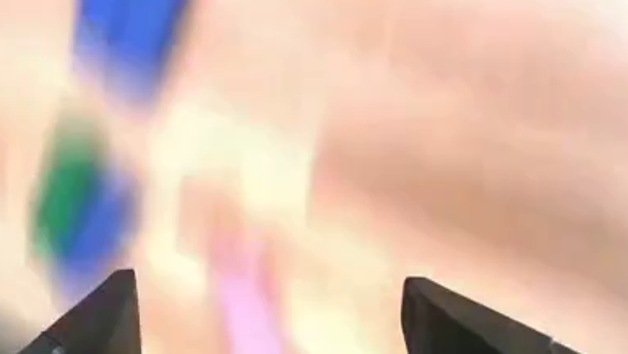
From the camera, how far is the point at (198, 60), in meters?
approximately 0.251m
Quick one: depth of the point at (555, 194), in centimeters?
approximately 21.0cm
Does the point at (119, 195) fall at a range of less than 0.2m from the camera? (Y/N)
N
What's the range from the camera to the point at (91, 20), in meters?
approximately 0.257m
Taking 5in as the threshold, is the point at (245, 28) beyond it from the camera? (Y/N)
Y
